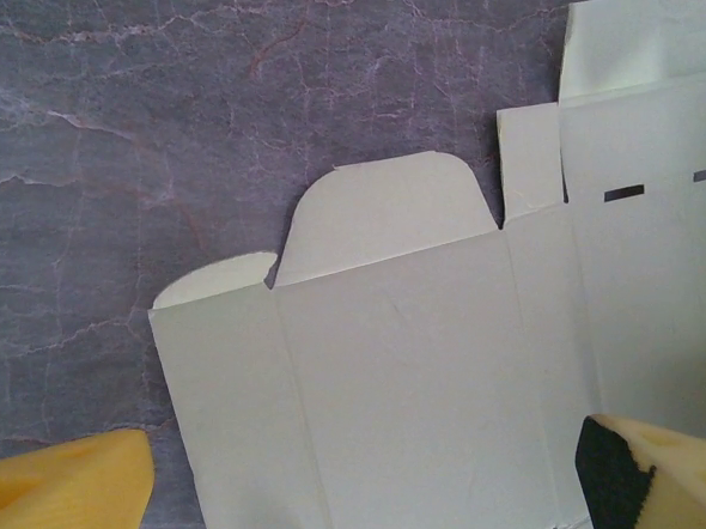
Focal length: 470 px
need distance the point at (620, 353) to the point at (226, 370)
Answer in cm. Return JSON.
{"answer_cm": 18.6}
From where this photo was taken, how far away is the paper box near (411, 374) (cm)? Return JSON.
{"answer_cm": 18.7}
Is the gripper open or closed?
It's open
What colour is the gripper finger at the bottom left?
Yellow-orange
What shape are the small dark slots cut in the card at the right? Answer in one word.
Rectangular
